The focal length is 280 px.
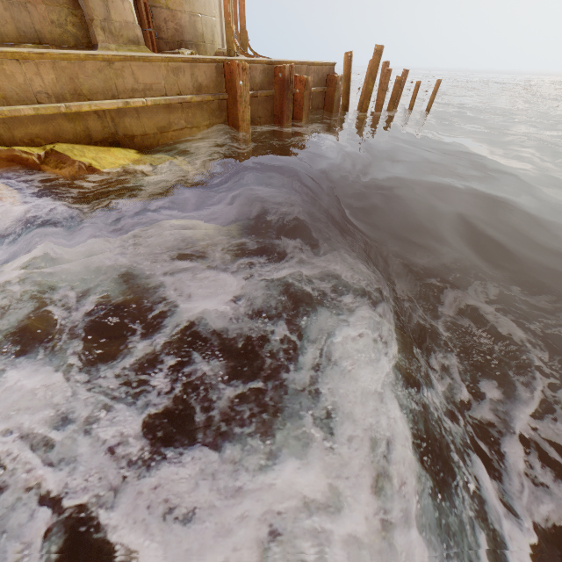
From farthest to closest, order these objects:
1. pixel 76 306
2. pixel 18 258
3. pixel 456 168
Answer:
pixel 456 168, pixel 18 258, pixel 76 306

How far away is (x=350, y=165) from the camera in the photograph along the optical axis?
846 centimetres

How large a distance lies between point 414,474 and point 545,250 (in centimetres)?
505

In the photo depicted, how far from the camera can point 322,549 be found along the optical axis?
1.39 m

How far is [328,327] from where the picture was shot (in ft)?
9.71

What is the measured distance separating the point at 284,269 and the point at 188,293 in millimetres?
1425

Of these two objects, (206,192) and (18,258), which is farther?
(206,192)

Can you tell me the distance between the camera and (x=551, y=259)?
4.54m

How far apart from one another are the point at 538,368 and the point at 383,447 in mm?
2199

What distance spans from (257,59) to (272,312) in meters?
6.96

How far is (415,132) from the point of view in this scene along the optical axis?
1300 cm

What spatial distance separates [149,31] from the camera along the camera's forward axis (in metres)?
7.08

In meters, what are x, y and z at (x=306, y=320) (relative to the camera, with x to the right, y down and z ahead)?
(0.30, 0.47, 3.33)

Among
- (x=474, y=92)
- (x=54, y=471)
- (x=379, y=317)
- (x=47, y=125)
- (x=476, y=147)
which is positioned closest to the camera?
(x=54, y=471)

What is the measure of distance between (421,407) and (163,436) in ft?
6.54

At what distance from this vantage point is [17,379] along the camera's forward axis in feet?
7.01

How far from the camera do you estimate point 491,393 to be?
2.64m

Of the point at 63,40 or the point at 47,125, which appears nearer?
the point at 47,125

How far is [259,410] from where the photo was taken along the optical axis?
2.16 m

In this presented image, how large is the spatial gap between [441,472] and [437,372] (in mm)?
1081

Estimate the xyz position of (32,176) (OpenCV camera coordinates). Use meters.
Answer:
(-4.00, -1.69, 4.52)

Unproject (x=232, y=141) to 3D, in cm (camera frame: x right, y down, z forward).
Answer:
(-126, -359, 725)

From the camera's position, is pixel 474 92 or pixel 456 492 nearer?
pixel 456 492
